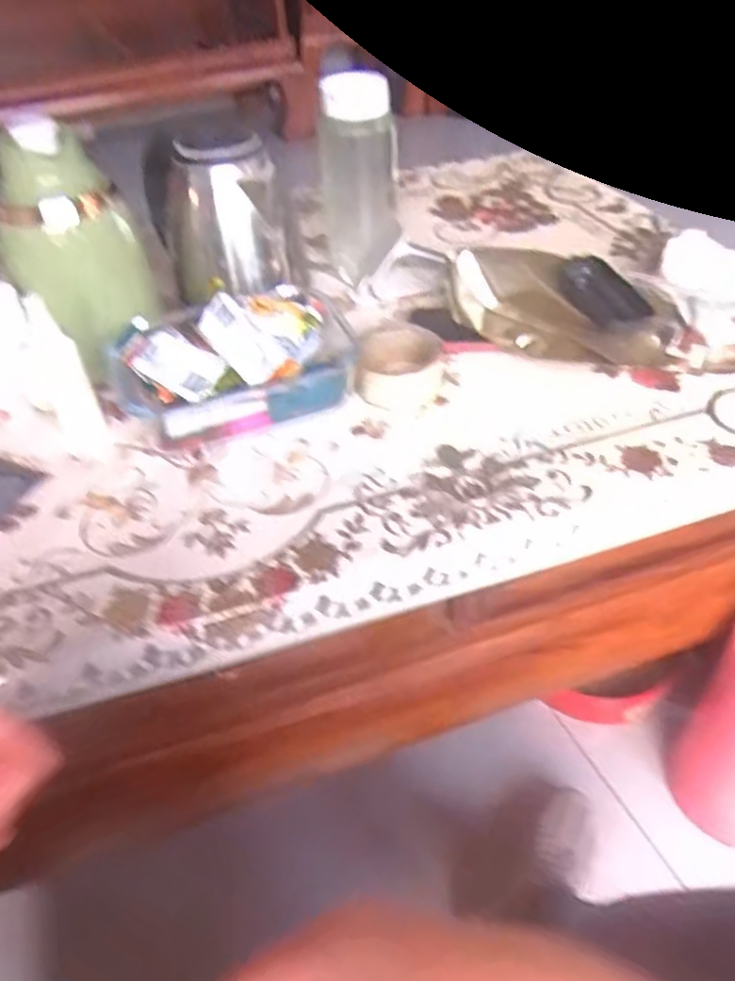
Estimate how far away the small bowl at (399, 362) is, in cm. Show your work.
Endpoints: (356, 367), (444, 367)
Real span ~ 8.7 cm
Span in pixels = 444 - 356 = 88 px
Focal length ~ 690 px
Distance from the camera = focal length * real span / span in pixels = 690 * 8.7 / 88 = 68.2 cm
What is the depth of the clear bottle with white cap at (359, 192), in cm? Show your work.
Endpoints: (344, 71), (356, 287)
Real span ~ 25.2 cm
Span in pixels = sqrt((356 - 344)**2 + (287 - 71)**2) = 216 px
Distance from the camera = focal length * real span / span in pixels = 690 * 25.2 / 216 = 80.5 cm
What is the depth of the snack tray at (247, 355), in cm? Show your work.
Endpoints: (116, 396), (349, 330)
Real span ~ 22.6 cm
Span in pixels = sqrt((349 - 116)**2 + (396 - 330)**2) = 242 px
Distance from the camera = focal length * real span / span in pixels = 690 * 22.6 / 242 = 64.4 cm
